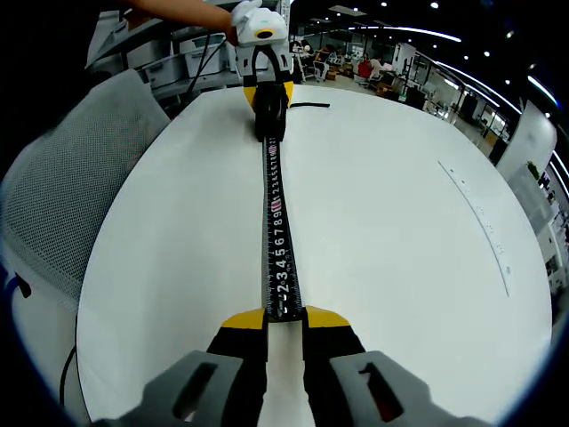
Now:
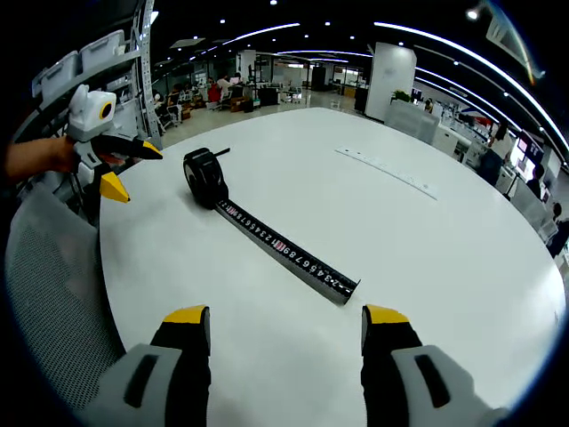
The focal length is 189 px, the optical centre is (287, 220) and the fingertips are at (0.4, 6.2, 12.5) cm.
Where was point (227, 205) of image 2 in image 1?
[273, 143]
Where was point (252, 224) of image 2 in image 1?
[275, 171]
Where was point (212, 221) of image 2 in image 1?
[251, 151]
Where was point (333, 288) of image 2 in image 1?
[274, 291]
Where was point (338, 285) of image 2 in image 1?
[282, 292]
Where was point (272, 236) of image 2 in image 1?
[279, 191]
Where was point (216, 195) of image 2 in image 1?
[269, 129]
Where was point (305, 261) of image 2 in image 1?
[280, 239]
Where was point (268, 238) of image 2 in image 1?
[274, 192]
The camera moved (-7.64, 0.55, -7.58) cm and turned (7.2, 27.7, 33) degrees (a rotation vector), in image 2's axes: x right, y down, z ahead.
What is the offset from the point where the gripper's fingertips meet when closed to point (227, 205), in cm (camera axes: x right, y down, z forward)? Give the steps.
Same point in image 1: (273, 143)
Lens distortion: small
Without the rotation = (273, 143) rotated by (-7.2, -27.7, -33) degrees = (133, 207)
Parallax in x = 133 - 227 = -94 px
Pixels from centre = 133 - 287 = -154 px
Depth = (focal length × move right - pixels from centre × move ahead) / parallax = (189 × (-7.64) - (-154) × (-7.58)) / (-94) = (-1443.96 - 1167.32) / (-94) = -2611.28 / (-94) = 27.8 cm
Right of the camera ≈ -9.3 cm
Down from the camera ≈ -2.3 cm
From the fingertips = (right, down, depth) - fingertips = (-9.3, -2.3, 27.8) - (0.4, 6.2, 12.5) = (-9.7, -8.5, 15.3) cm
If I closed now, would that point be between the fingertips? no
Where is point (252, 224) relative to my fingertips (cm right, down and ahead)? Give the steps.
Same point in image 1: (275, 171)
Lens distortion: small
Without the rotation = (275, 171) rotated by (-7.2, -27.7, -33) degrees = (155, 234)
Parallax in x = 155 - 252 = -97 px
Pixels from centre = 155 - 287 = -132 px
Depth = (focal length × move right - pixels from centre × move ahead) / parallax = (189 × (-7.64) - (-132) × (-7.58)) / (-97) = (-1443.96 - 1000.56) / (-97) = -2444.52 / (-97) = 25.2 cm
Right of the camera = (x - centre x) × depth / focal length = (252 - 287) × 25.2 / 189 = -4.7 cm
Down from the camera = (y - centre y) × depth / focal length = (224 - 220) × 25.2 / 189 = 0.5 cm
From the fingertips = (right, down, depth) - fingertips = (-4.7, 0.5, 25.2) - (0.4, 6.2, 12.5) = (-5.1, -5.7, 12.7) cm
If I closed now, would that point be between the fingertips? no
